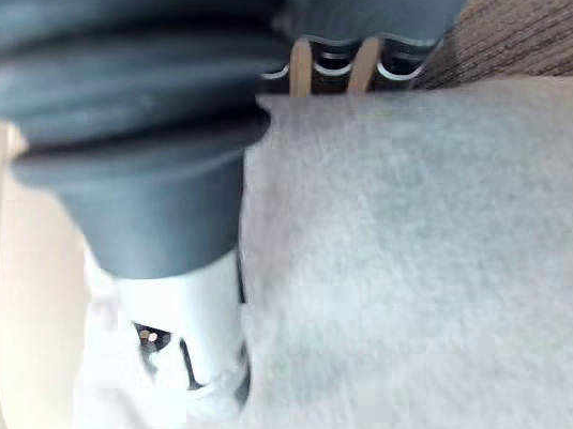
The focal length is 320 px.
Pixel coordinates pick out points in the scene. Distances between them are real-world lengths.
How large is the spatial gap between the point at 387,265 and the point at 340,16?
70 mm

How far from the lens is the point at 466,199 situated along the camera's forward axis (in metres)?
0.10

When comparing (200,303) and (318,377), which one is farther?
(318,377)

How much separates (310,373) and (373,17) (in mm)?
99

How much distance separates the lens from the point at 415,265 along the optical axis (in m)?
0.11

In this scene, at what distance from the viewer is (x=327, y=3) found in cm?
6.3

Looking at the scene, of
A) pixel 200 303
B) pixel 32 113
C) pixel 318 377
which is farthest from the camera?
pixel 318 377

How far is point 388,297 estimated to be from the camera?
113 millimetres

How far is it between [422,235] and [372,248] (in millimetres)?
16

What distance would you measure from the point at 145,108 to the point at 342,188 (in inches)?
2.72

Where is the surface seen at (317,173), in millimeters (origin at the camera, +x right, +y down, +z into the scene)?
(10, -13, 105)

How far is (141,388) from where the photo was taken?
88 mm

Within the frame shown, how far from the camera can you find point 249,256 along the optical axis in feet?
0.36

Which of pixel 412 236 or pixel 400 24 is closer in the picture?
pixel 400 24

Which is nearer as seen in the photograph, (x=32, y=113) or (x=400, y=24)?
(x=32, y=113)

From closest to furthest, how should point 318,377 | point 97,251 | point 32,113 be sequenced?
point 32,113
point 97,251
point 318,377

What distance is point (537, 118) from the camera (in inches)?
4.40

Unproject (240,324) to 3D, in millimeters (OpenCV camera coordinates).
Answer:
(-12, 30, 87)

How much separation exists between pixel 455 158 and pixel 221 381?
0.10m

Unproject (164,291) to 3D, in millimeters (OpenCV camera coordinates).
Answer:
(-32, 20, 85)

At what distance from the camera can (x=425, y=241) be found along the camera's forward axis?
101mm

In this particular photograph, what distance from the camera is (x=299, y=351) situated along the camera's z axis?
0.10 m

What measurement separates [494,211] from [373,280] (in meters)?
0.04
